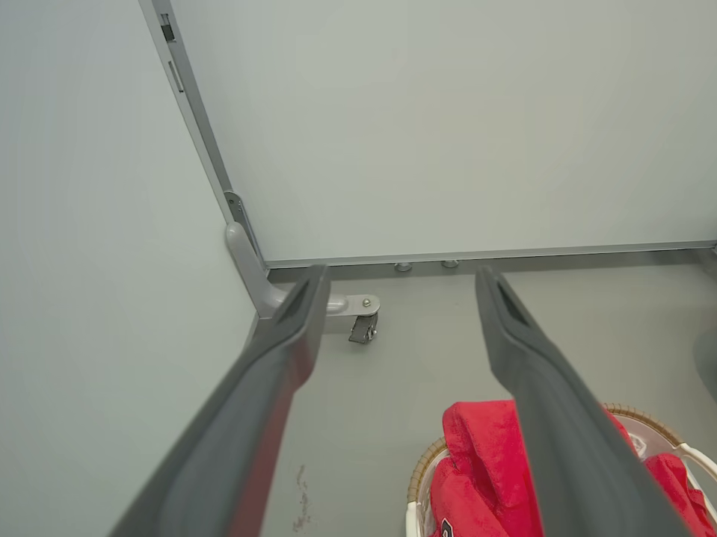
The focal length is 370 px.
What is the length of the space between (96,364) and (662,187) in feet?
2.773

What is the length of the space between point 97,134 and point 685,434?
799 mm

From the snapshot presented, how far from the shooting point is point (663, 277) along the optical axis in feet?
2.309

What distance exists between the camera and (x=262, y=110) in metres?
0.548

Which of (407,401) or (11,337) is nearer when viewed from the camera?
(11,337)

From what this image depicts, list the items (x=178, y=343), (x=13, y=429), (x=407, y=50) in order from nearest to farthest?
1. (x=13, y=429)
2. (x=178, y=343)
3. (x=407, y=50)

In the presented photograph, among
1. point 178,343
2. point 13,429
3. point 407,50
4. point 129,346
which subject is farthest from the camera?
point 407,50

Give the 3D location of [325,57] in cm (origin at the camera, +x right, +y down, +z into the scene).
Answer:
(-4.4, -29.1, 49.3)

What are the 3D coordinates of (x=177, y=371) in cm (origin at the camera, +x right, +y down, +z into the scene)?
(-19.8, 11.3, 42.2)

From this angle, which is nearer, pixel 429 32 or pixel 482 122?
pixel 429 32

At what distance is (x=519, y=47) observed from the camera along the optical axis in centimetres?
46.6

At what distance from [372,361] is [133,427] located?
0.373 metres

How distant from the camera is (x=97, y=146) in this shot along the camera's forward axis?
1.035ft

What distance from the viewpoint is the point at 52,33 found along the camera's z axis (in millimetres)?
269

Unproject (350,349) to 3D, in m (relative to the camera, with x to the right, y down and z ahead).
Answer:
(-0.012, 0.145, 0.667)

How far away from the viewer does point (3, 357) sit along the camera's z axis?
240 millimetres

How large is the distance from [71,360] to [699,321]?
0.915 meters

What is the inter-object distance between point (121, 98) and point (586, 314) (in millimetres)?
768

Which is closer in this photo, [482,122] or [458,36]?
[458,36]

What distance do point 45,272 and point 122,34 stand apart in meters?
0.230

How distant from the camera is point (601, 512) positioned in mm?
51

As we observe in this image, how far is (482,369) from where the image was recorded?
1.982ft

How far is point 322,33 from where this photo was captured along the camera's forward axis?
0.473 m
